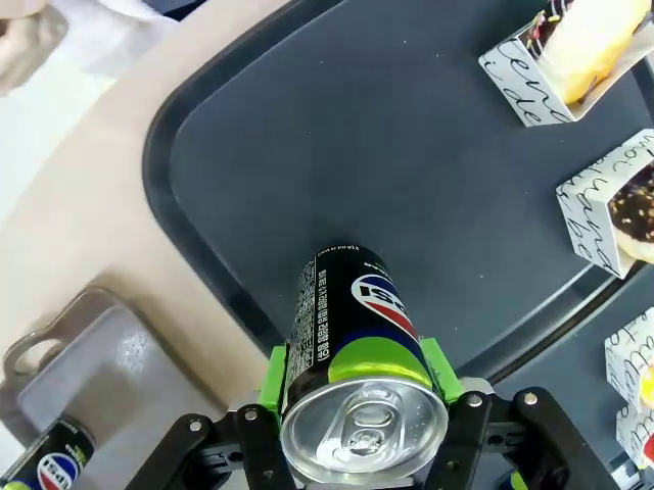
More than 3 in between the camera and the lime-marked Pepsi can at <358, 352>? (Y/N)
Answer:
Y.
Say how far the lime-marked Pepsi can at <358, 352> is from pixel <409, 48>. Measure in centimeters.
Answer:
About 17.1 cm, straight-line.
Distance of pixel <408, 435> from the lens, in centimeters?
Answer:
I'd say 10.6 cm.
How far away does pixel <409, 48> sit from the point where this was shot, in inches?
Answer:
Roughly 7.2 in.
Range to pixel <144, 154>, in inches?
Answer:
Estimated at 7.8 in.
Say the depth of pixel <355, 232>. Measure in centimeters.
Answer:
Maybe 21.6 cm.
